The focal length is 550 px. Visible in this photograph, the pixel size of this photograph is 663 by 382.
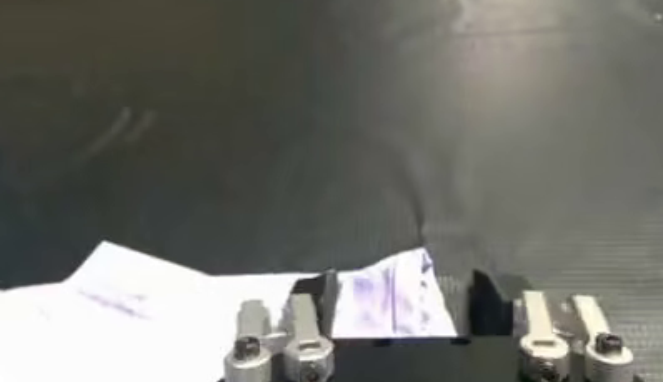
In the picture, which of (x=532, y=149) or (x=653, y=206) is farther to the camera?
(x=532, y=149)

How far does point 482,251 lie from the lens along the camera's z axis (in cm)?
24.6

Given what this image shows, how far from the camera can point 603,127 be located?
29.8 cm

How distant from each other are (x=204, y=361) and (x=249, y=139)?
0.428 ft

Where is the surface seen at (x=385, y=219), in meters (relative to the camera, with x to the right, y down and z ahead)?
(0.027, 0.014, 0.268)

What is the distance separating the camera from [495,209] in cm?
26.4

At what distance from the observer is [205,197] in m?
0.295

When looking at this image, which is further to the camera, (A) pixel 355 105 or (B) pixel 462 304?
(A) pixel 355 105

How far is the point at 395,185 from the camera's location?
0.284 meters

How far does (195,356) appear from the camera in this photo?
0.823 feet

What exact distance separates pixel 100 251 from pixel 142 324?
2.09 inches

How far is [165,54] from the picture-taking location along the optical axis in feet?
1.361

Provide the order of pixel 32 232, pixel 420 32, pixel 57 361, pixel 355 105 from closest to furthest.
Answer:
1. pixel 57 361
2. pixel 32 232
3. pixel 355 105
4. pixel 420 32

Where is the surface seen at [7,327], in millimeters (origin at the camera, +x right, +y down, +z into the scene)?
(-135, 57, 247)

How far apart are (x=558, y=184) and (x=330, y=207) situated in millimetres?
117

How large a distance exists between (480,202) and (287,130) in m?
0.124

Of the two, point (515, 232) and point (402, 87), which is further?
point (402, 87)

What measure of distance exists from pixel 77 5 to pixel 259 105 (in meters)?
0.256

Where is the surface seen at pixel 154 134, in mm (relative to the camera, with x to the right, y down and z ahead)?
(-106, -35, 341)

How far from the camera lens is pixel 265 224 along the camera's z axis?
275mm

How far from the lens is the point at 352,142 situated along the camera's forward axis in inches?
12.34

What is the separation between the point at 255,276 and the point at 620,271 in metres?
0.160

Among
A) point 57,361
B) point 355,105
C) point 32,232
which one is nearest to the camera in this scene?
point 57,361
